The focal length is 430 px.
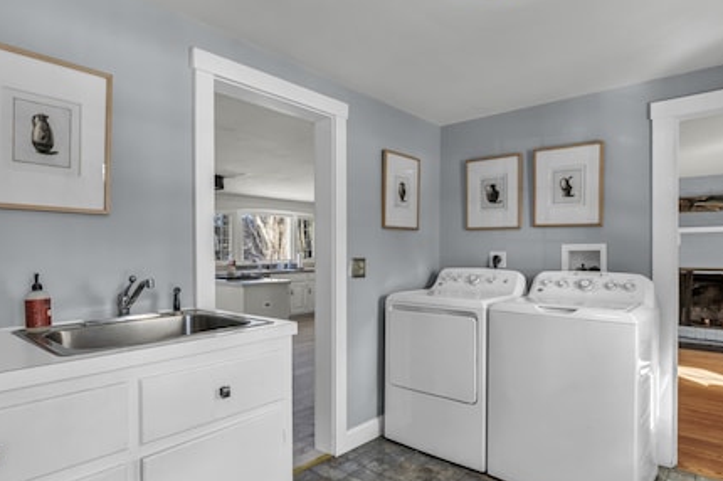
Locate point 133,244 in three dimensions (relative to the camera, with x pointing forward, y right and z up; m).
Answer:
(1.72, -0.92, -0.02)

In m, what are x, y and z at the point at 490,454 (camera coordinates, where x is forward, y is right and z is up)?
(2.37, 0.73, -1.22)

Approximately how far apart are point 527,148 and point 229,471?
2.72 metres

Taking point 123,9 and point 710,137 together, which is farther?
point 710,137

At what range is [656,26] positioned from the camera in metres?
2.00

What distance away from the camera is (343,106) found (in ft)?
8.79

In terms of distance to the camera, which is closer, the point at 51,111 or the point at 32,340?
the point at 32,340

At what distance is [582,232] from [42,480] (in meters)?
2.93

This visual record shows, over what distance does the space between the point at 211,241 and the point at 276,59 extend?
1045 millimetres

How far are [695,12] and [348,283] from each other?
6.93 feet

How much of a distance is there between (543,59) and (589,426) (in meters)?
1.89

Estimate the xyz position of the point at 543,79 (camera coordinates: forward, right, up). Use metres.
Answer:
(2.62, 1.08, 0.95)

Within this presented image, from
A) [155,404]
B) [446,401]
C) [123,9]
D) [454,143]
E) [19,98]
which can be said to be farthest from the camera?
[454,143]

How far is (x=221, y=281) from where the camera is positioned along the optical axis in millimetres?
6317

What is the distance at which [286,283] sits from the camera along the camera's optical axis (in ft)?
22.5

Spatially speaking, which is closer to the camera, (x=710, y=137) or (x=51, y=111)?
(x=51, y=111)

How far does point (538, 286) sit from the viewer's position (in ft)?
8.96

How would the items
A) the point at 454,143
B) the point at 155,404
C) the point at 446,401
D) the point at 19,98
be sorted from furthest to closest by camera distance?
the point at 454,143
the point at 446,401
the point at 19,98
the point at 155,404

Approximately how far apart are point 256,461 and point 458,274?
2.06 m

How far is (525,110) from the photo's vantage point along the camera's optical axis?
309cm

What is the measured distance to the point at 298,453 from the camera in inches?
102

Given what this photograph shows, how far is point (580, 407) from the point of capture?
2.06 meters

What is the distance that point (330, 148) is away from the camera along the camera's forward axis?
8.70 feet
